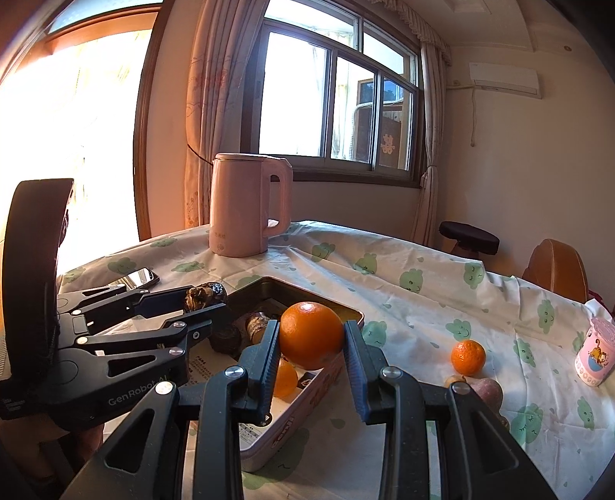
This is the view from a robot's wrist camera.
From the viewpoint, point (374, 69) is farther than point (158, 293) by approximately 132 cm.
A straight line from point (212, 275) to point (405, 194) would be 204 cm long.
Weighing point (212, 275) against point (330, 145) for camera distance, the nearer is point (212, 275).
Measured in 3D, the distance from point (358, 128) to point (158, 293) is 188 cm.
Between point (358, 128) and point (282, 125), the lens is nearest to point (282, 125).
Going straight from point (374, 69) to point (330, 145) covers 88 cm.
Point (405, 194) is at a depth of 203 cm.
